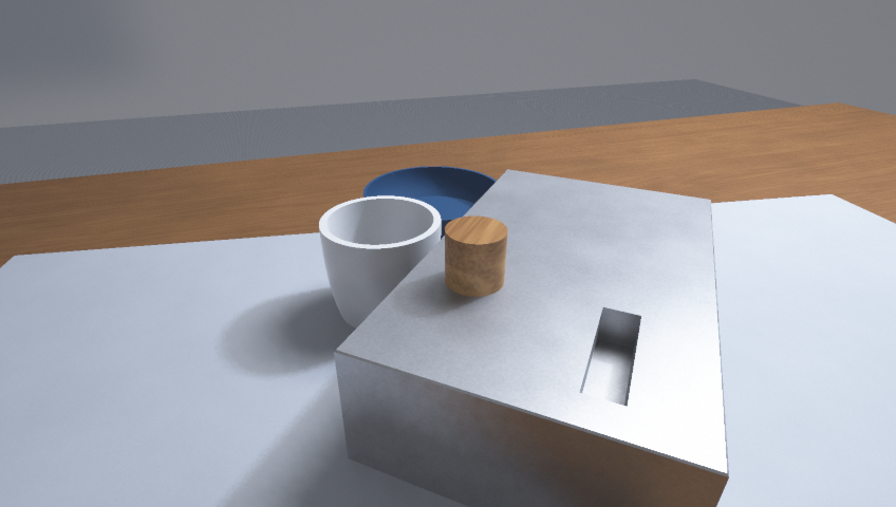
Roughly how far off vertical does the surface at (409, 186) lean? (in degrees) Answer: 28
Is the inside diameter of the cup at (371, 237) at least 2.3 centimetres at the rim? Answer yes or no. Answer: yes
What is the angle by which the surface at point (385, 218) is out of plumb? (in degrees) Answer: 1
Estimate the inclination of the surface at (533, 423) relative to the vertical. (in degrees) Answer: 0
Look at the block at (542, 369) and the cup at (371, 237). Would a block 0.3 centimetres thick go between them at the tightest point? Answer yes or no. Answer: yes
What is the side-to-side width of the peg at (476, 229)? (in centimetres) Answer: 2.0
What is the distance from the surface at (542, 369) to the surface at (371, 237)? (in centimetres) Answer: 12.5
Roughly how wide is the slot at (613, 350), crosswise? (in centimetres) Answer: 1.1
